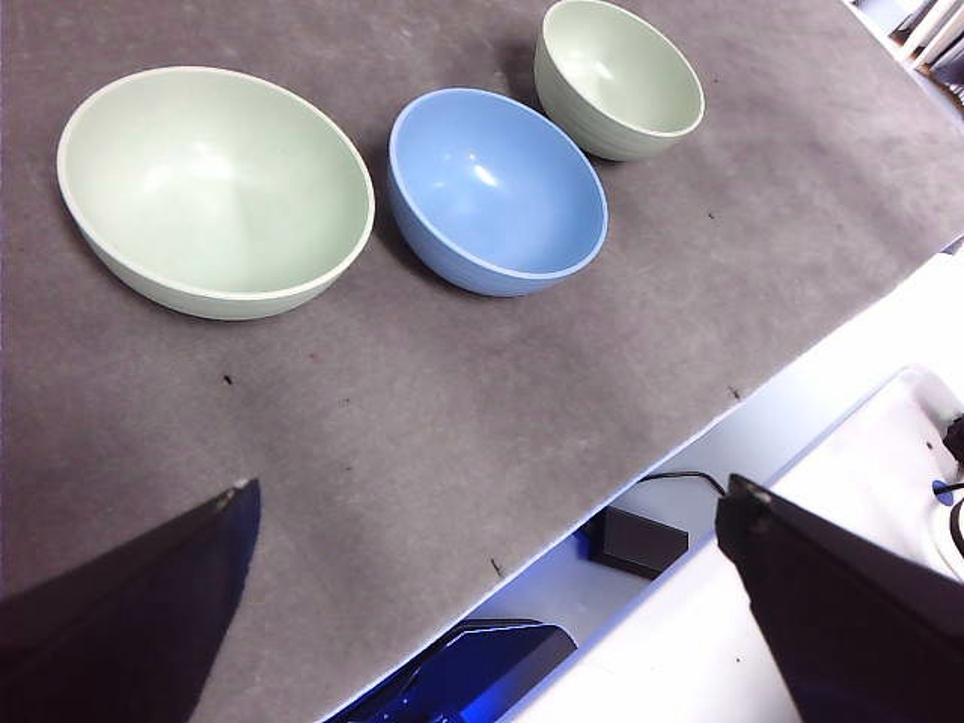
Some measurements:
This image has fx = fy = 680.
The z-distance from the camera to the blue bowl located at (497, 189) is 45 centimetres.
